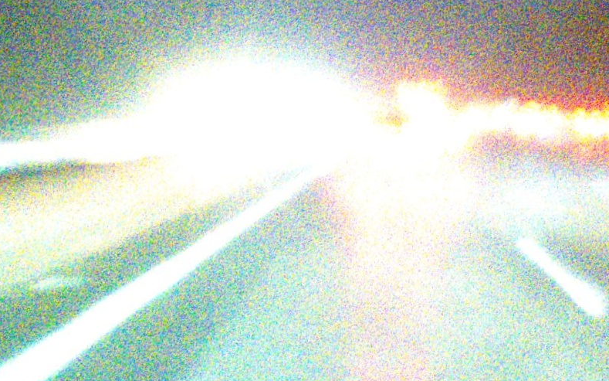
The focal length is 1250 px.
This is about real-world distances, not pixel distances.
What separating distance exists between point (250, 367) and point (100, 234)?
728cm

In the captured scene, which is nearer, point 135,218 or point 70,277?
point 70,277

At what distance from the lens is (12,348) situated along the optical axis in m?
8.66

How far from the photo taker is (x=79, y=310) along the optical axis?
1021cm

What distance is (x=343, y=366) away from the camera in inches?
320

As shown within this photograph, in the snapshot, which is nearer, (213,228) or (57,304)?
(57,304)

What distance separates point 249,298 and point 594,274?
13.4ft

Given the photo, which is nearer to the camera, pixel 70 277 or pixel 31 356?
pixel 31 356

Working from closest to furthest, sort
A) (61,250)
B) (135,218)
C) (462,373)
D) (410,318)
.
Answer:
1. (462,373)
2. (410,318)
3. (61,250)
4. (135,218)

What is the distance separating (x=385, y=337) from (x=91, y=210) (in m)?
6.89

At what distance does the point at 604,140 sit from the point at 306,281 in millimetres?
61615

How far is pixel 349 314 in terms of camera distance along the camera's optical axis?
10.2 meters

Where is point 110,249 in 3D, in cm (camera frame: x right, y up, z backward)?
(-227, -65, -1503)

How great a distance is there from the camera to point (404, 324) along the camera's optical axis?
31.5 ft

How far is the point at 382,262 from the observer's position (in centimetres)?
1367

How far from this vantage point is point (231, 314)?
9.97 m

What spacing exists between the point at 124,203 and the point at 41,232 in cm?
384

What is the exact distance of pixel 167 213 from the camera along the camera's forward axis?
19074 millimetres

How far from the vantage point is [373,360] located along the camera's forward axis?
27.0 feet

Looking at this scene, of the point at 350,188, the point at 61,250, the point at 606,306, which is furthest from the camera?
the point at 350,188

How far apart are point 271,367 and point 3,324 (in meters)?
2.58

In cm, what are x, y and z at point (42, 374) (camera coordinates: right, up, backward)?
(-158, -106, -785)

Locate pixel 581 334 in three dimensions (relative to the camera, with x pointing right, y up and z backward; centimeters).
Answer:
(205, -101, -914)
